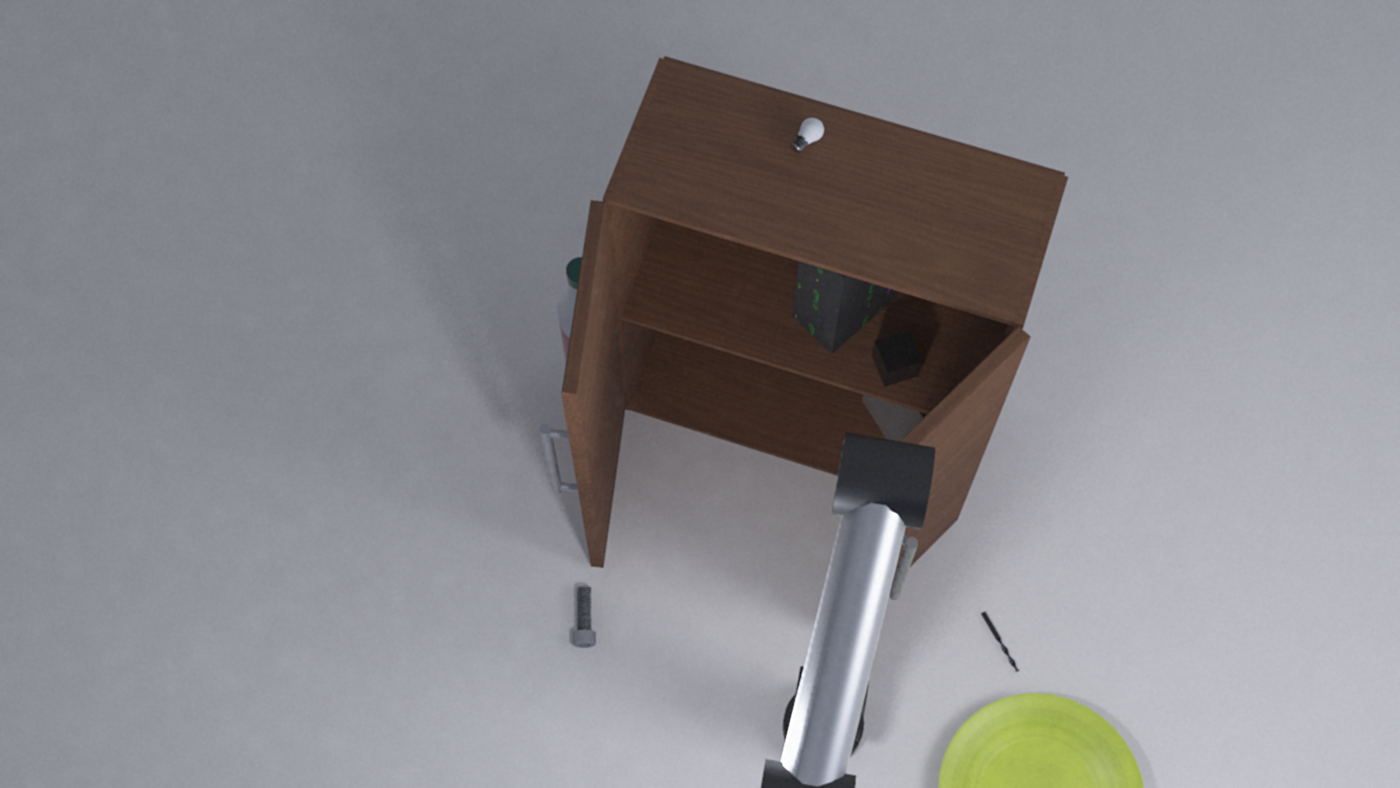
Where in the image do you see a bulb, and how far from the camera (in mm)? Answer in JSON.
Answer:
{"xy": [807, 134], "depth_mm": 1679}

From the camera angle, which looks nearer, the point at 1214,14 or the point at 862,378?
the point at 862,378

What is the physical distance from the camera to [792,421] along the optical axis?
2.119 meters

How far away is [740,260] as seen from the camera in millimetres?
1923

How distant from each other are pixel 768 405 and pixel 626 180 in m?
0.510

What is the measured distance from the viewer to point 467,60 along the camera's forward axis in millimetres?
2306

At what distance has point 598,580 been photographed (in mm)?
2056

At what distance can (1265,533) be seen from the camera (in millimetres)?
2078

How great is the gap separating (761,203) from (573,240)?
0.578 metres

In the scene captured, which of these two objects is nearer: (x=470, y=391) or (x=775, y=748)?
(x=775, y=748)

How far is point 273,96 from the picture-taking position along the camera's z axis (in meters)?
2.286

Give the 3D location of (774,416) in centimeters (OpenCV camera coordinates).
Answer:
(8.3, 2.5, 212.1)

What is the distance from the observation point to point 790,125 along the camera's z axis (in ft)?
5.585

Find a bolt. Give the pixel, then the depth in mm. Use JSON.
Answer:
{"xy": [584, 619], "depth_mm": 2020}

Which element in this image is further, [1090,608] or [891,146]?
[1090,608]

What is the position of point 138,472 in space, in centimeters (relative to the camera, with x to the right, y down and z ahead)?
(-62.3, 8.7, 210.2)

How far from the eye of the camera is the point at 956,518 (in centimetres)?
206.4

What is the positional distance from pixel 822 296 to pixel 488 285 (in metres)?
0.535

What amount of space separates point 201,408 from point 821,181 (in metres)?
0.832
